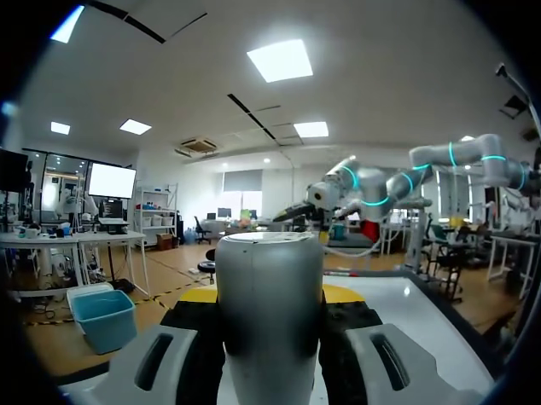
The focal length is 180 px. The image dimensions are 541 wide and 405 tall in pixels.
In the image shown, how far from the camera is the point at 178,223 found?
4.724m

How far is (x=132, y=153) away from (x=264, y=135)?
3.725 metres

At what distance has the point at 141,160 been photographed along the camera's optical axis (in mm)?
3774

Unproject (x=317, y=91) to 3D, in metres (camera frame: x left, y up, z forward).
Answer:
(-0.618, 1.513, 2.061)

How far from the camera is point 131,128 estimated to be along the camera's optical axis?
2.589 m

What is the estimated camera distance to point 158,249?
3.665m

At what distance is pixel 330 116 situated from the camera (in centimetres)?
267.2

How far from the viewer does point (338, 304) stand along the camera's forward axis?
72 mm

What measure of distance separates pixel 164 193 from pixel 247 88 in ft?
11.882

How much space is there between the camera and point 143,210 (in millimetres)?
3537

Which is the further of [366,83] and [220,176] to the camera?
[220,176]

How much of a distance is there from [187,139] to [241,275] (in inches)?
167.86

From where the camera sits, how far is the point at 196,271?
8.741 feet

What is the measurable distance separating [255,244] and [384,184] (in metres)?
0.583

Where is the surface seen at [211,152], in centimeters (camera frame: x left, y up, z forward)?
(162.2, 138.4, 463.1)

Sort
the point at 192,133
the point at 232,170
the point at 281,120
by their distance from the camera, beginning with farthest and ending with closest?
1. the point at 232,170
2. the point at 192,133
3. the point at 281,120

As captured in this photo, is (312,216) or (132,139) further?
(132,139)

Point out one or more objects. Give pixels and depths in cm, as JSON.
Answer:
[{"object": "probe", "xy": [269, 300], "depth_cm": 6.6}]
